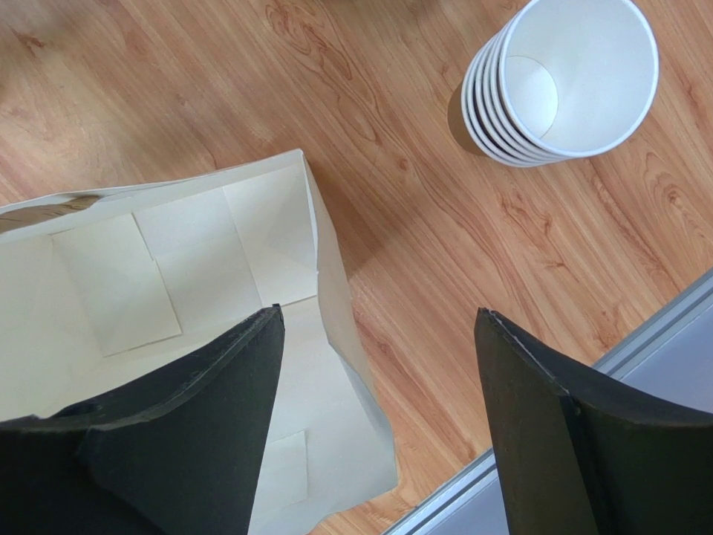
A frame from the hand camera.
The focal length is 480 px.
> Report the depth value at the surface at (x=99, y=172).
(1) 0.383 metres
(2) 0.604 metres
(1) 0.383 metres
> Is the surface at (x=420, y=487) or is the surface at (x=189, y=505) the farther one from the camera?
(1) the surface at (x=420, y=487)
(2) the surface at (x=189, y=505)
(1) the surface at (x=420, y=487)
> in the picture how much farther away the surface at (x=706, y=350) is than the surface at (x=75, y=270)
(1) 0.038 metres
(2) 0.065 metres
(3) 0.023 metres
(2) 0.065 metres
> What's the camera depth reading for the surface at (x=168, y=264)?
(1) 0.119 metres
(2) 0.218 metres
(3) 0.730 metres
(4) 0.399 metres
(4) 0.399 metres
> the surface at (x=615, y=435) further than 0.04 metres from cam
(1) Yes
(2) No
(1) Yes
